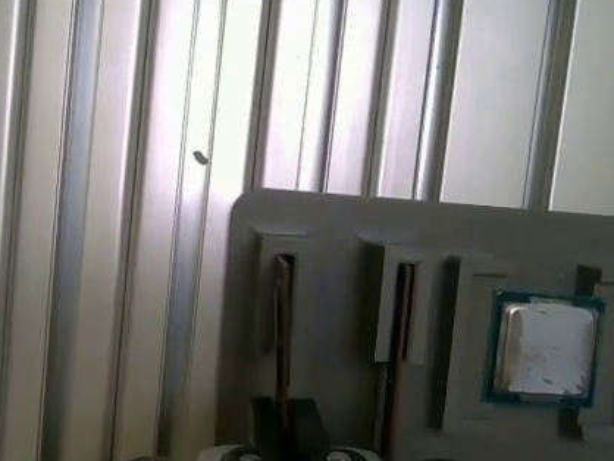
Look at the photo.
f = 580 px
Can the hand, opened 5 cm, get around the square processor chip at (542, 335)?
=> Yes
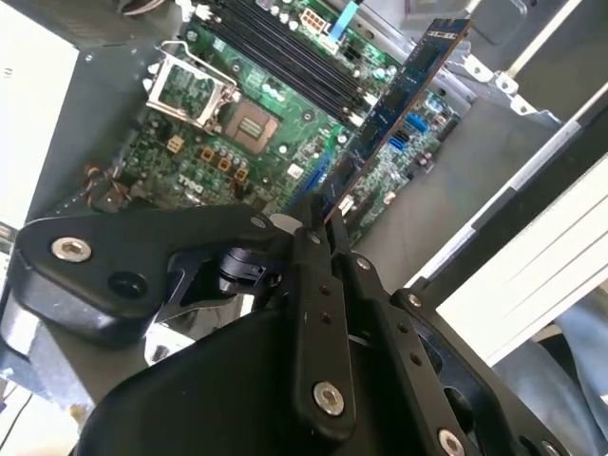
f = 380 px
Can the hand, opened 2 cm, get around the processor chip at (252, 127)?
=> No
